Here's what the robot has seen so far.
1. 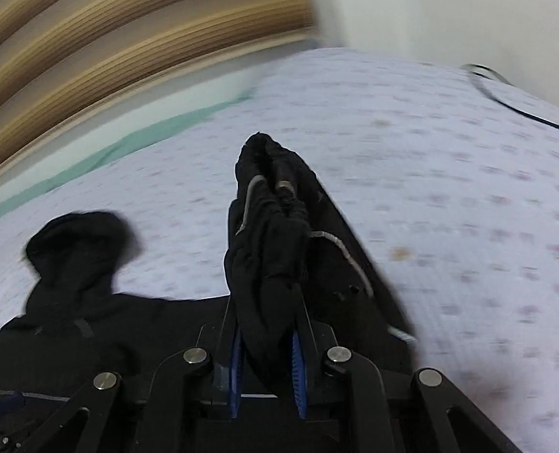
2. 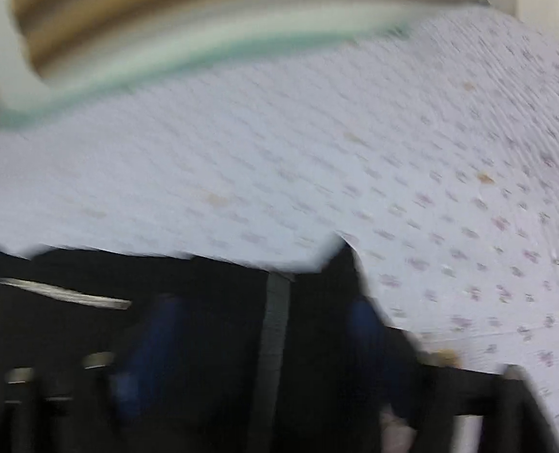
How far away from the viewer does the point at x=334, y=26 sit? 62.2 centimetres
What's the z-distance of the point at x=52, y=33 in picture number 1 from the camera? 57.4 centimetres
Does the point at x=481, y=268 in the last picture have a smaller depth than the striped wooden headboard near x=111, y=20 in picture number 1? Yep
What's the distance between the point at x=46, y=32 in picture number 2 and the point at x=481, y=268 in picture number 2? 118.5 centimetres
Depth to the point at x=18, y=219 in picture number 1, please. 76.0 centimetres
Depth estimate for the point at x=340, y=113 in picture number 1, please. 49.1 centimetres
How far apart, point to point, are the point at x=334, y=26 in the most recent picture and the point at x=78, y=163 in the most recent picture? 68.4 centimetres
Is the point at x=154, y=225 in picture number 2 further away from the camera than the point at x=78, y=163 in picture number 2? Nope
